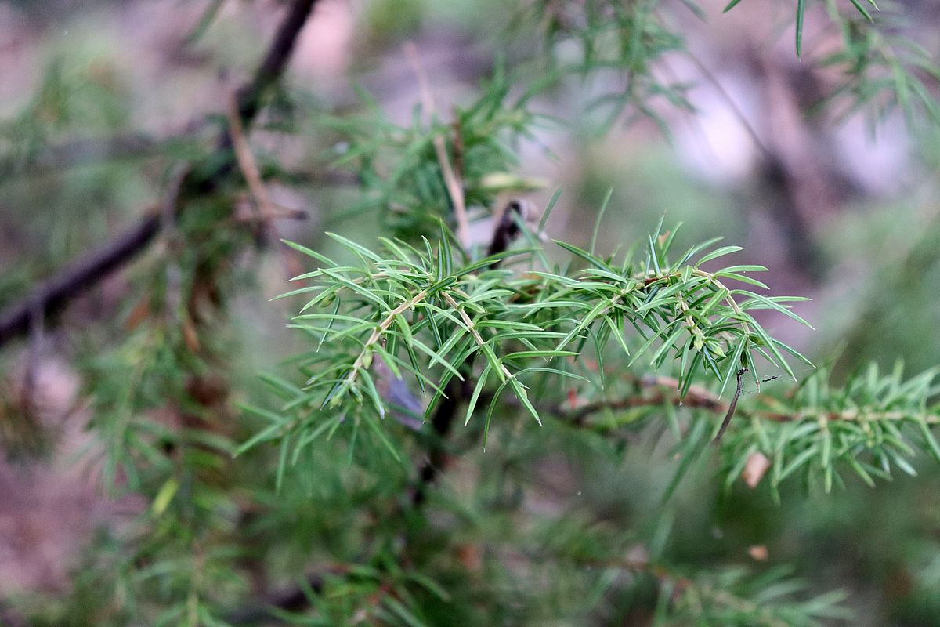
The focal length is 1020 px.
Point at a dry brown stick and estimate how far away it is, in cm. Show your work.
Pixel: (442, 150)
Edge pixels: (410, 43), (468, 248)
Apparent size = sqrt((468 - 410)^2 + (248 - 43)^2) = 213 px
True size ≈ 6.0 cm
Distance = focal length * true size / apparent size = 1020 * 6.0 / 213 = 28.7 cm
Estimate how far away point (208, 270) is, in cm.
36.5
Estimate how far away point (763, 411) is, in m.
0.267
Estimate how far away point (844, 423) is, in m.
0.254
